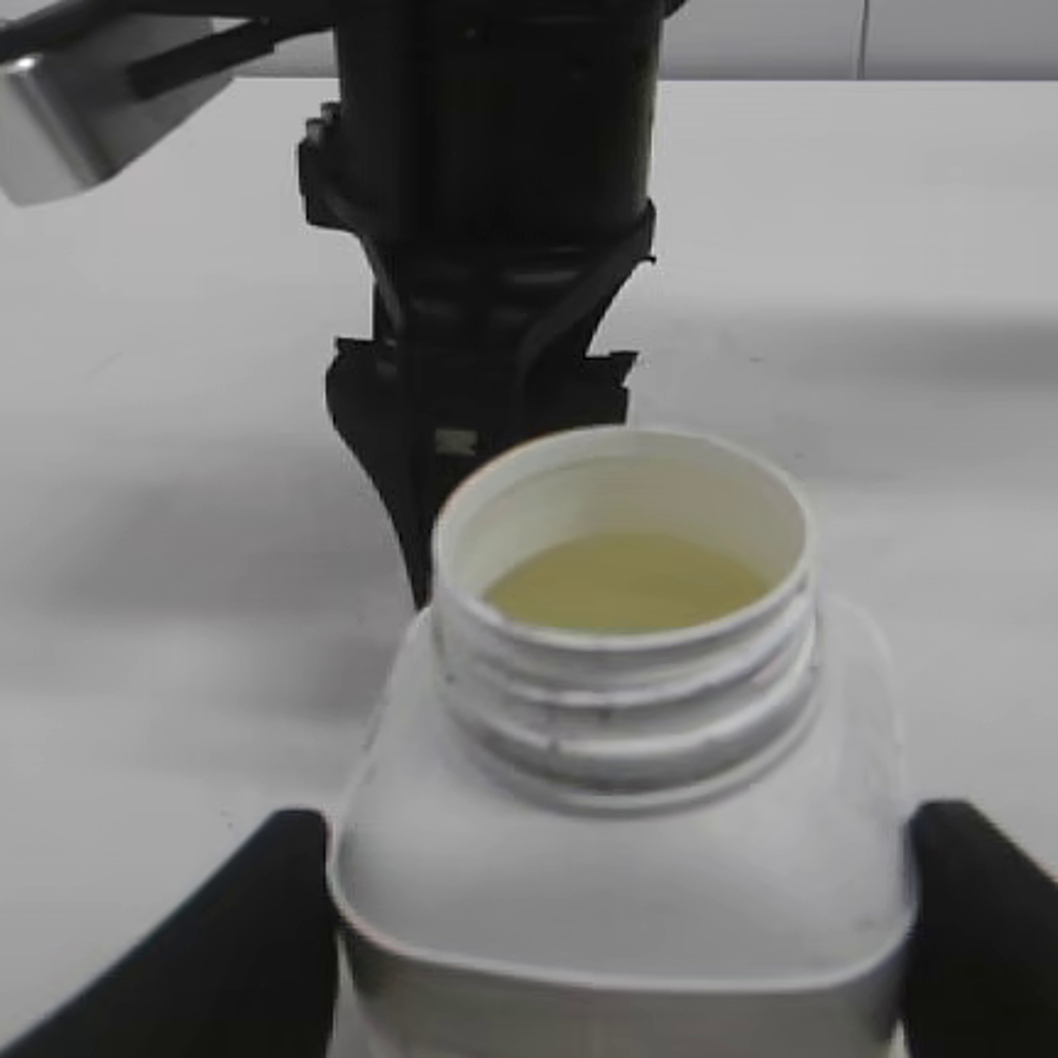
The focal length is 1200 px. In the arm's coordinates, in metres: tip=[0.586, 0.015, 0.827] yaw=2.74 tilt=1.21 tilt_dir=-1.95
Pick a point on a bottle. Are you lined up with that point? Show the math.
Bottle: at (623, 836)
Spot straight below the gripper: (620, 903)
Gap right in the picture ≈ 0.001 m
Gap up in the picture ≈ -0.006 m, after correcting for the viewing angle (in raw pixels, the point is above the landing spot)
Picture right, in the arm's axes = (cos(yaw), sin(yaw)) = (cos(2.74), sin(2.74)) = (-0.920, 0.391)
Picture up, in the arm's axes = (-sin(yaw), cos(yaw)) = (-0.391, -0.920)
Move = gap right · picture right + gap up · picture up = 0.001 · (-0.920, 0.391) + (-0.006) · (-0.391, -0.920) = (0.001, 0.006) m
New position = tip + move = (0.586, 0.015) + (0.001, 0.006) = (0.587, 0.021) m
Length of the move = √(0.001² + 0.006²) = 0.006 m
Lined up (within 0.02 m)? 0.006 < 0.02, so yes
